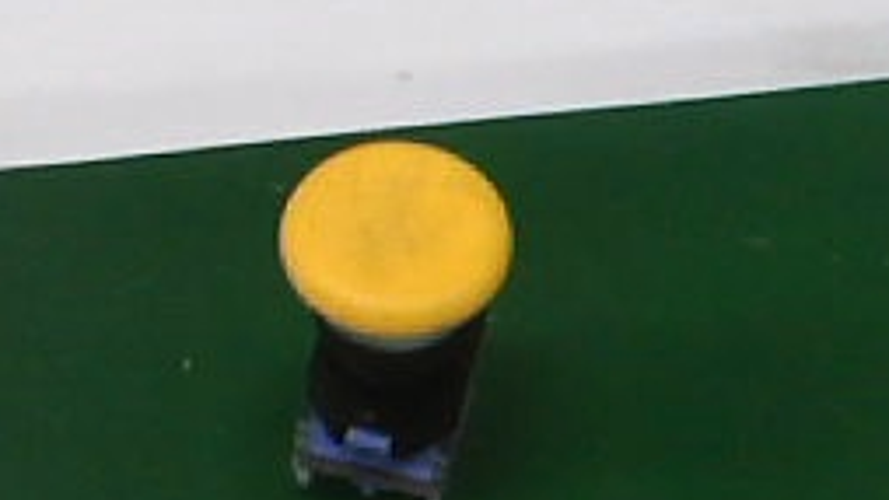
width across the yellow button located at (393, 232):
37 millimetres.
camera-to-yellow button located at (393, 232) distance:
277 millimetres.
